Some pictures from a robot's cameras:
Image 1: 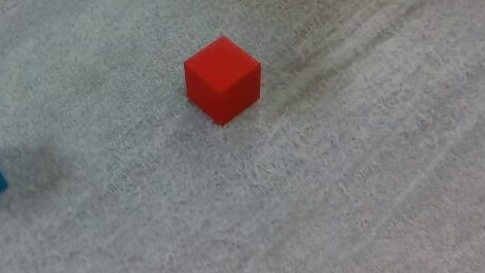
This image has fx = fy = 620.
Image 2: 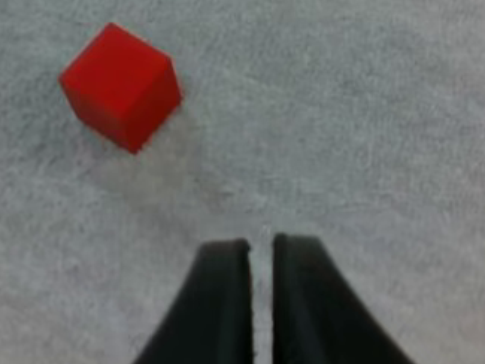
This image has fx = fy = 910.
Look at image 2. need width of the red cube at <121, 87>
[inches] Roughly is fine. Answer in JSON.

{"result_in": 2}

